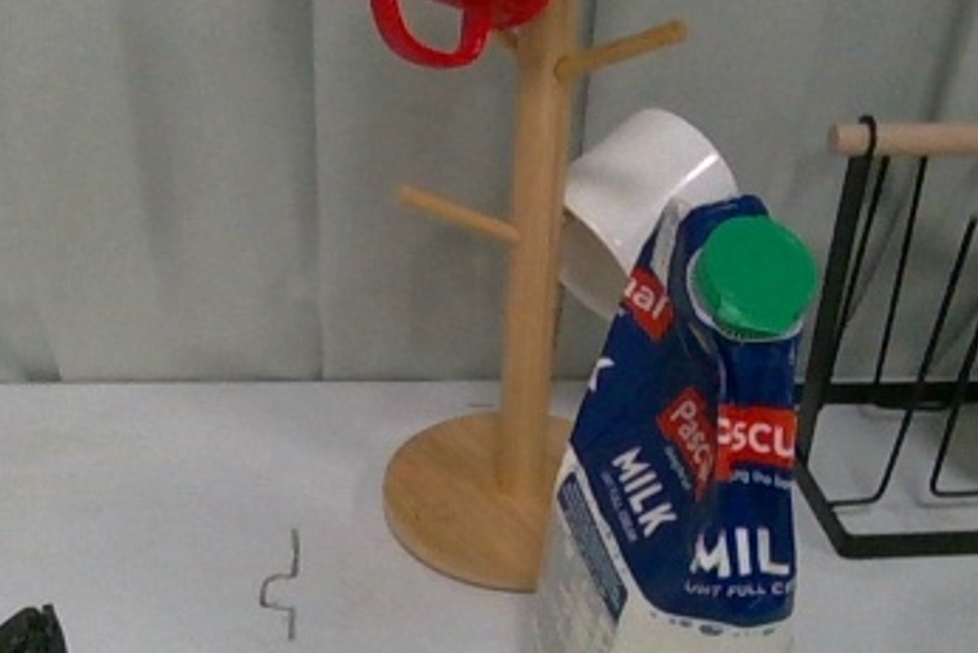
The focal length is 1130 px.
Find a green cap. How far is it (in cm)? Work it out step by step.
Position in the image: (753, 278)
Edges: (711, 235), (799, 323)
Size in the image = √((799 - 711)² + (323 - 235)²) = 124 px
Physical size ≈ 3.1 cm
Distance = focal length × physical size / size in the image = 1130 × 3.1 / 124 = 28.2 cm
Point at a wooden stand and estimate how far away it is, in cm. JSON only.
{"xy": [470, 484], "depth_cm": 51.6}
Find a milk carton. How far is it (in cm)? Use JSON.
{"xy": [660, 634], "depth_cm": 31.0}
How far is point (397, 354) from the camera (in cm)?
60.3
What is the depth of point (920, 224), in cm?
53.3
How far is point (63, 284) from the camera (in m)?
0.563
